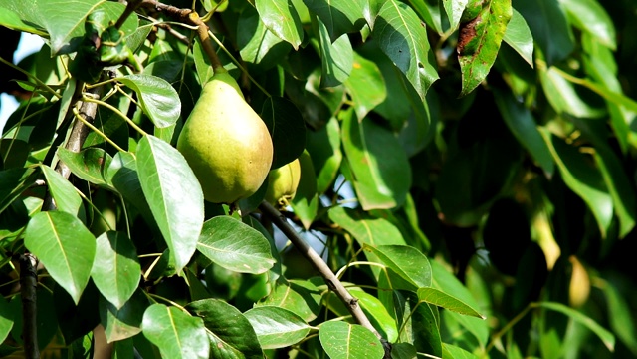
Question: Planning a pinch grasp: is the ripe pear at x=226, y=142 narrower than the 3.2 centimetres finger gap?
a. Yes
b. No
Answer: b.

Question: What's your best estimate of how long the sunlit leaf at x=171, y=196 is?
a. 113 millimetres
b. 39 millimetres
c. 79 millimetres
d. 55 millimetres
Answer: c.

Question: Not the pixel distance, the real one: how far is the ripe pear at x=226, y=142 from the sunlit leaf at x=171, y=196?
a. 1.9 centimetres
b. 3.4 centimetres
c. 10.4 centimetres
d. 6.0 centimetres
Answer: c.

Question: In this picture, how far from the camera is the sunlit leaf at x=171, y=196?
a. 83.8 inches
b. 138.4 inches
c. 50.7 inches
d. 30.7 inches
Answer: d.

